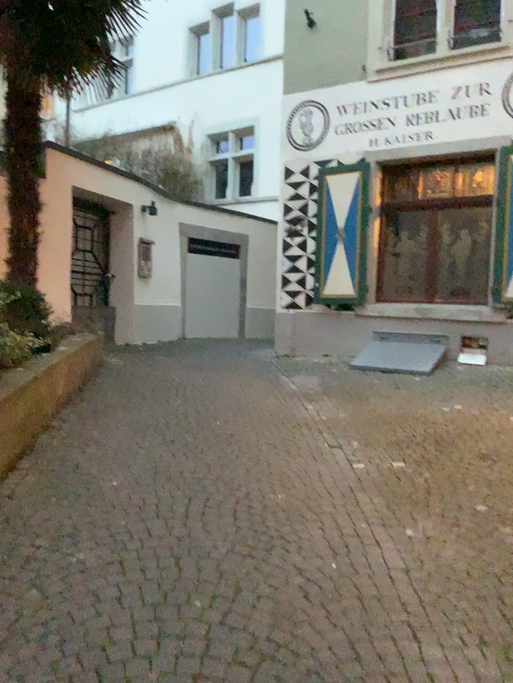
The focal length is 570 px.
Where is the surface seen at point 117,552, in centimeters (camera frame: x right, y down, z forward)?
(-58, 93, 240)

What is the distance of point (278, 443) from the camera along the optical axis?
13.6 feet

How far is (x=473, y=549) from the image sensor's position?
2.65 metres

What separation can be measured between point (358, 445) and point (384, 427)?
0.58 m

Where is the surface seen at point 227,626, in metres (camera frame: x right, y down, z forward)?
(-0.10, 1.02, 1.97)

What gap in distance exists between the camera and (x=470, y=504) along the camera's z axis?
316 cm

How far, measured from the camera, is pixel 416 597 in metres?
2.26

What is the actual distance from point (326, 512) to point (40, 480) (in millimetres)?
1561

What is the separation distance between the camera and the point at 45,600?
2.03 metres

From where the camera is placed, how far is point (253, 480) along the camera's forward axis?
3361 mm

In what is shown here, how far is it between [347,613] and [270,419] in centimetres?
273

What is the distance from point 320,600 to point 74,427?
8.26ft

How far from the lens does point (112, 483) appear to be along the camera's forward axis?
3148mm

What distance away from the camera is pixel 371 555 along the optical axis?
2.59 m

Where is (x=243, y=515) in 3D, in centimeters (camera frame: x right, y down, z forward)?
(-6, 92, 288)

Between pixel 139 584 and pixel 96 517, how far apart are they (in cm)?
62

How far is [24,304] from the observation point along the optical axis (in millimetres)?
4570
